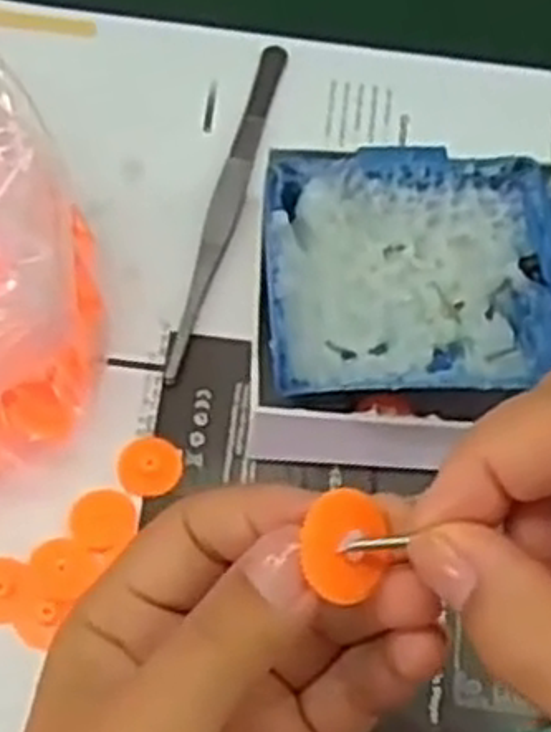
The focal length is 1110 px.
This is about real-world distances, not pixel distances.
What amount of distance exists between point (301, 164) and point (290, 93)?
8.4 centimetres

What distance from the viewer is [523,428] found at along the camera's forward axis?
20.0cm

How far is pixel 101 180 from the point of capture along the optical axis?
44.1cm

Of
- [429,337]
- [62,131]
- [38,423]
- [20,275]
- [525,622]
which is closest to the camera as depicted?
[525,622]

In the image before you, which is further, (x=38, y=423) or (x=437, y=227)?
(x=437, y=227)

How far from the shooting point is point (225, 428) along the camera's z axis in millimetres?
397

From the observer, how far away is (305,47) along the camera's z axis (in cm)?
47.7

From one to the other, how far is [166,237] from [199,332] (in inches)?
1.79

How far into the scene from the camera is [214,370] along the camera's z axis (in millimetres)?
406

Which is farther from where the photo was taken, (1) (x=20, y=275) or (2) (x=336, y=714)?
(1) (x=20, y=275)

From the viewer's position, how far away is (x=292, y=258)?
381 millimetres

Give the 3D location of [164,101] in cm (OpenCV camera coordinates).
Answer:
(-4.5, -10.6, 46.1)

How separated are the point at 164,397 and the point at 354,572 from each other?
0.192 metres

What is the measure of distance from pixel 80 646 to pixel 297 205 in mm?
199

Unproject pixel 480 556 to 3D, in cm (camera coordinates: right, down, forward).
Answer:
(3.8, 3.5, 20.2)

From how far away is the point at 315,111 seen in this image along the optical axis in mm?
462

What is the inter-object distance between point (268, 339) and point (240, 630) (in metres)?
0.162

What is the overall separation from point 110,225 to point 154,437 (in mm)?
92

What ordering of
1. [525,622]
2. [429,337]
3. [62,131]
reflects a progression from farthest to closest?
1. [62,131]
2. [429,337]
3. [525,622]

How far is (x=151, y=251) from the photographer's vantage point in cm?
42.9

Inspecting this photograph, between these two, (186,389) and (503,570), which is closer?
(503,570)

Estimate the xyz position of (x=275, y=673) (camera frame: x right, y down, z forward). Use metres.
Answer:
(0.000, 0.072, 0.256)

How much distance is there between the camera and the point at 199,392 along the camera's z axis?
0.402m
